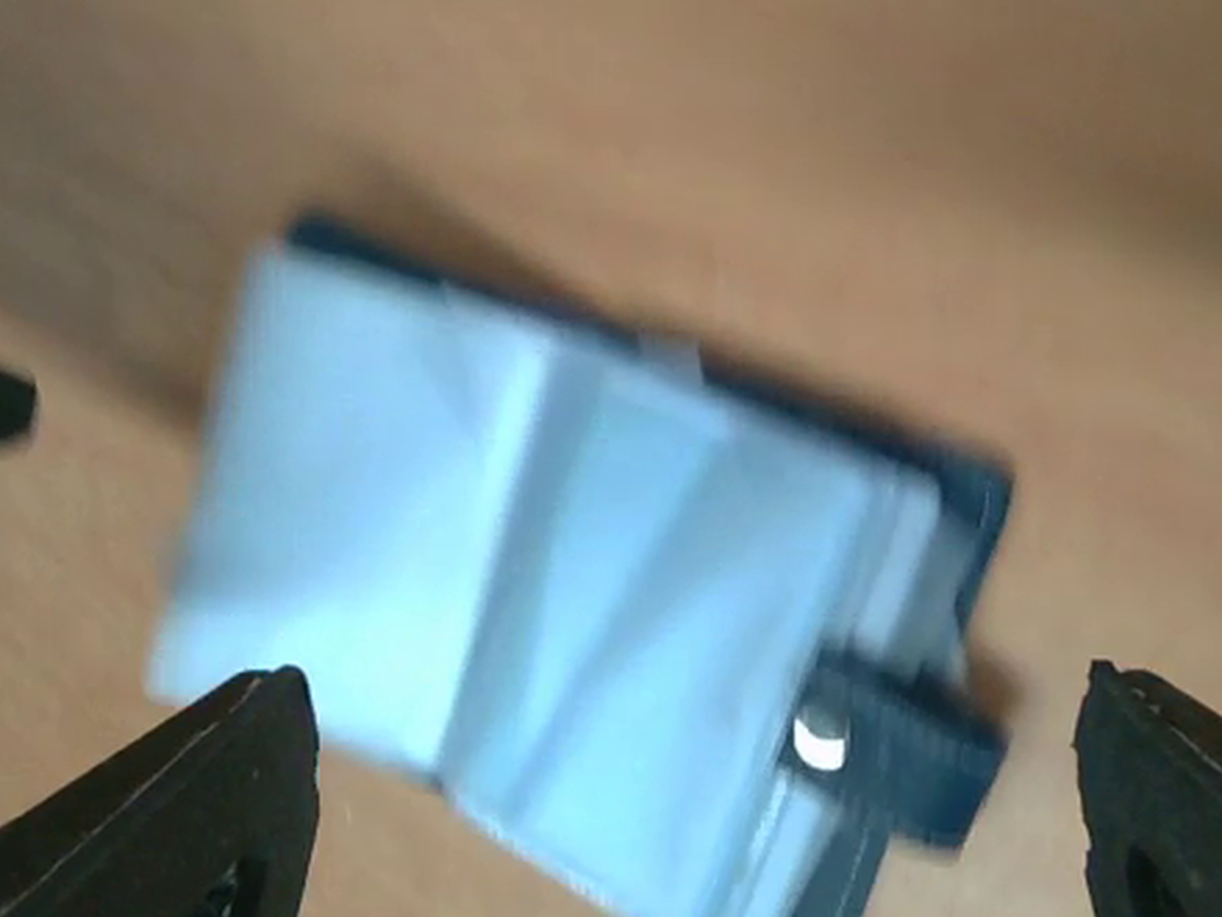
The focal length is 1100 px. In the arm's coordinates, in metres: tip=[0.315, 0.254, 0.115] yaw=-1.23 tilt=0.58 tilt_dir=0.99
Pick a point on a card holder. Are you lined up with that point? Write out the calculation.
Card holder: at (570, 571)
Going straight down, the gripper lands at: (905, 546)
Gap right in the picture ≈ -0.061 m
Gap up in the picture ≈ -0.008 m
Picture right, in the arm's axes = (cos(yaw), sin(yaw)) = (cos(-1.23), sin(-1.23)) = (0.334, -0.942)
Picture up, in the arm's axes = (-sin(yaw), cos(yaw)) = (0.942, 0.334)
Move = gap right × picture right + gap up × picture up = -0.061 × (0.334, -0.942) + (-0.008) × (0.942, 0.334) = (-0.028, 0.055) m
New position = tip + move = (0.315, 0.254) + (-0.028, 0.055) = (0.287, 0.309) m
Length of the move = √((-0.028)² + 0.055²) = 0.062 m
Lined up (within 0.02 m)? 0.062 ≥ 0.02, so no
